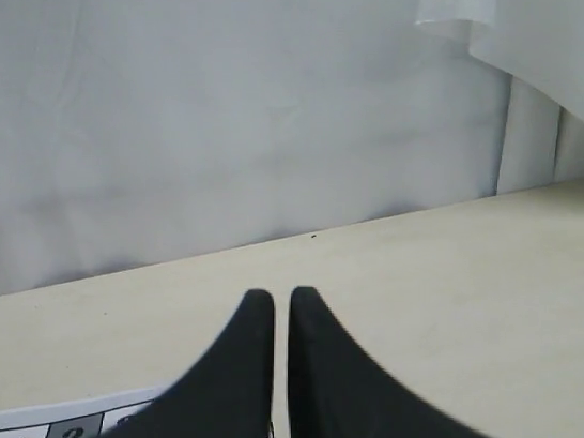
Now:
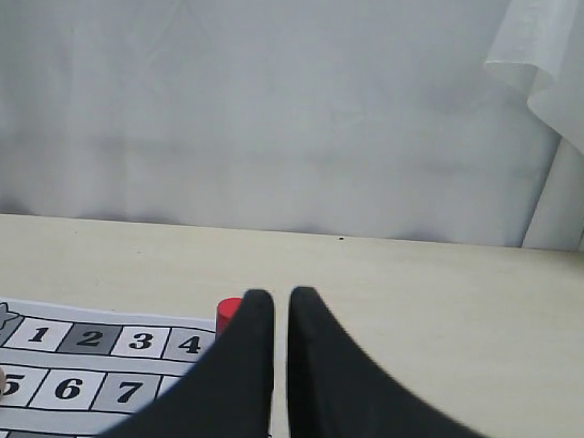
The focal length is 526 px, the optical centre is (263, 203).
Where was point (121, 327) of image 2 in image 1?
[101, 414]
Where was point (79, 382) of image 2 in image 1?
out of view
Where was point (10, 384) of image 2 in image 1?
out of view
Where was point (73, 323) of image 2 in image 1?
[49, 425]
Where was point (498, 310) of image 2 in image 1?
[488, 277]
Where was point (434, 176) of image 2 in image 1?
[392, 147]
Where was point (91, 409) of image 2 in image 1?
out of view
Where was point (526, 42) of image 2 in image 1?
out of view
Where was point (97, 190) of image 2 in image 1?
[47, 254]
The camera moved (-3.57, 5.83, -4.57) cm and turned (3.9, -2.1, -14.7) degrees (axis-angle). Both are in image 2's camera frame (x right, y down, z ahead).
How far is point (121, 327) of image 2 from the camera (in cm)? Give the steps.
Match in image 1: (101, 414)
Lens distortion: small
Without the rotation = (101, 414) rotated by (-3.9, 2.1, 14.7) degrees = (64, 406)
Disparity in y = 406 - 327 = 79 px
Pixels from centre = 406 - 203 = 203 px
Depth = (focal length * move down - pixels from centre * move ahead) / disparity = (526 * 5.83 - 203 * (-4.57)) / 79 = (3066.58 - (-927.71)) / 79 = 3994.29 / 79 = 50.6 cm
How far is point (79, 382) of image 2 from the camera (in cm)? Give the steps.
Match in image 1: out of view, so can't triangulate
Estimated depth: about 43.1 cm
